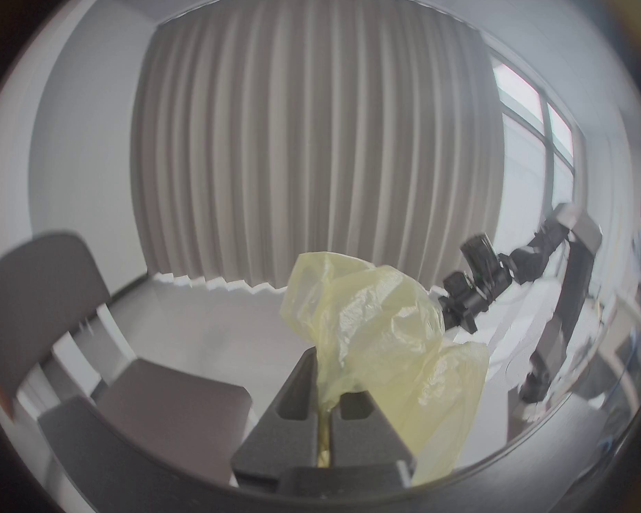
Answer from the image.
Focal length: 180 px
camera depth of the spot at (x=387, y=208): 4.0 feet.
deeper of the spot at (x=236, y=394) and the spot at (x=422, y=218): The spot at (x=422, y=218).
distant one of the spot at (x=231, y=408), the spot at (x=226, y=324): The spot at (x=226, y=324).
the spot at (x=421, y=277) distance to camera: 4.7 feet.
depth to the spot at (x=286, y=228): 4.4 feet.
